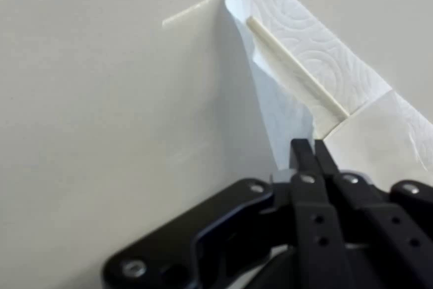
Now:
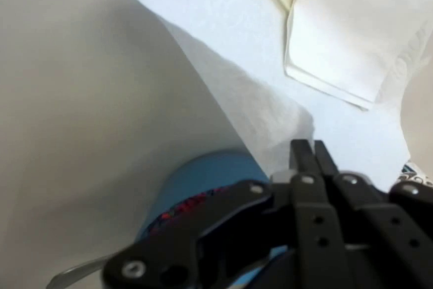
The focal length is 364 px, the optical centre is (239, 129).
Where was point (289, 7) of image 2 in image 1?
hidden
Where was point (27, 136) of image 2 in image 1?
out of view
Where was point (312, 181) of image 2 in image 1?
on the gripper
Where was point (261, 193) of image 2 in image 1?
on the gripper
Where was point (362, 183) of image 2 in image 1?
on the gripper
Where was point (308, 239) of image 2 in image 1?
on the gripper
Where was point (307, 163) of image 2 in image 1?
on the gripper
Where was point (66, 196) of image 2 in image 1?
out of view
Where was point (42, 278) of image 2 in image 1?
out of view
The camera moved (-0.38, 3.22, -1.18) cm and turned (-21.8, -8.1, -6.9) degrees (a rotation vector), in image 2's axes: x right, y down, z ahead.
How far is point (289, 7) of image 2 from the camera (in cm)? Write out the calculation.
In image 1: hidden, so can't triangulate
Estimated depth: about 24.6 cm
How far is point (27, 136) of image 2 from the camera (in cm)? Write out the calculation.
In image 1: out of view, so can't triangulate
Estimated depth: about 29.2 cm
